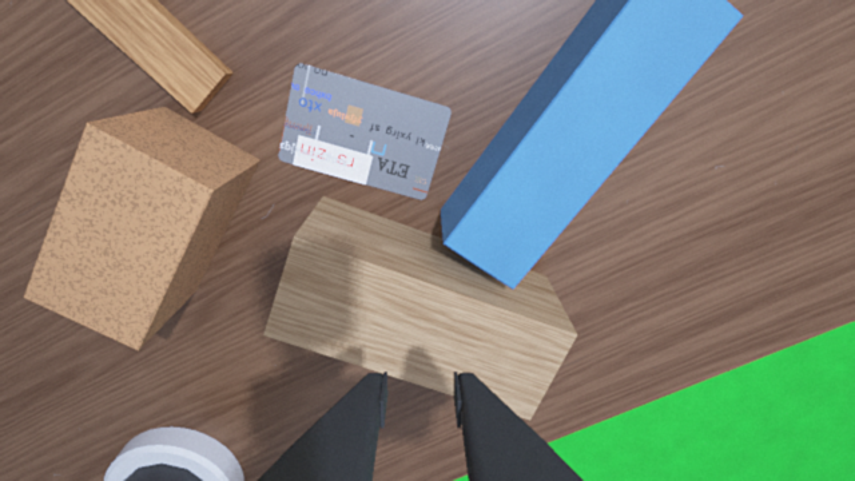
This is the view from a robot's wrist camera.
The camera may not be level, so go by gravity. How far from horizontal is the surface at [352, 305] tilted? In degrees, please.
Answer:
Approx. 0 degrees.
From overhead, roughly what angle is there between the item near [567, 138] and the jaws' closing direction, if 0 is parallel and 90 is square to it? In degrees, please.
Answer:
Approx. 55 degrees.
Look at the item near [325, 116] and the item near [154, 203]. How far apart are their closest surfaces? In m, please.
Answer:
Approx. 0.011 metres.
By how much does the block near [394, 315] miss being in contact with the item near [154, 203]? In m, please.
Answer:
Approx. 0.040 metres.
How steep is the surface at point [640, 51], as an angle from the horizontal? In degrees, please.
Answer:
Approx. 0 degrees.
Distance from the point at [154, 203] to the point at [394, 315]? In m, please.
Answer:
Approx. 0.118 metres.
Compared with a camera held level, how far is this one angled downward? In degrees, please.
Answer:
Approx. 70 degrees.
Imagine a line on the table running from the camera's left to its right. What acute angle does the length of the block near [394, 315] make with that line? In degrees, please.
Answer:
Approx. 21 degrees.
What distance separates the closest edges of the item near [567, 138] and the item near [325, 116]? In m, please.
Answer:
Approx. 0.011 metres.
